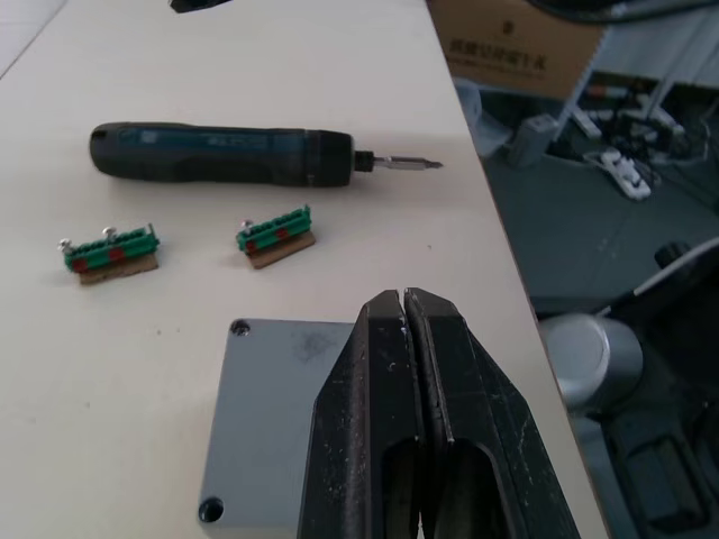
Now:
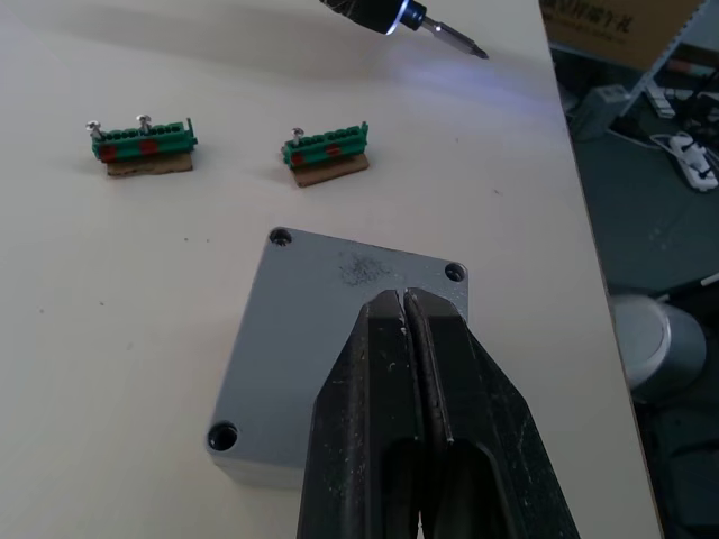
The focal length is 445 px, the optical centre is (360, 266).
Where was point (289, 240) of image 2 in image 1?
[248, 329]
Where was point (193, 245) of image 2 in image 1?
[166, 337]
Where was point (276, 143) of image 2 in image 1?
[230, 231]
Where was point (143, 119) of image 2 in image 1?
[109, 231]
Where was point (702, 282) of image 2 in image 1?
[635, 292]
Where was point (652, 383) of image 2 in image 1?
[601, 393]
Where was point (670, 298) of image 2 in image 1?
[611, 309]
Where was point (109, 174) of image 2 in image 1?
[82, 283]
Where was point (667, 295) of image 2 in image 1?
[609, 307]
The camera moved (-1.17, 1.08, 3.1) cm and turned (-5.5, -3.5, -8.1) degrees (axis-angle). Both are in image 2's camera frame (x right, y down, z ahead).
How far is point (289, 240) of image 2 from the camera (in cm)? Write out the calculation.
Same point in image 1: (248, 329)
Lens distortion: small
Corrected for the turn = (248, 329) rotated by (5.5, 3.5, 8.1) degrees = (273, 271)
Parallax in y = 271 - 240 = 31 px
Pixels from centre = 271 - 266 = 5 px
Depth = (focal length * move down - pixels from centre * move ahead) / parallax = (445 * 1.08 - 5 * 3.1) / 31 = (480.6 - 15.5) / 31 = 465.1 / 31 = 15.0 cm
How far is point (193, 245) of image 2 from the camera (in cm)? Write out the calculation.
Same point in image 1: (166, 337)
Lens distortion: small
Corrected for the turn = (166, 337) rotated by (5.5, 3.5, 8.1) degrees = (194, 268)
Parallax in y = 268 - 245 = 23 px
Pixels from centre = 268 - 266 = 2 px
Depth = (focal length * move down - pixels from centre * move ahead) / parallax = (445 * 1.08 - 2 * 3.1) / 23 = (480.6 - 6.2) / 23 = 474.4 / 23 = 20.6 cm
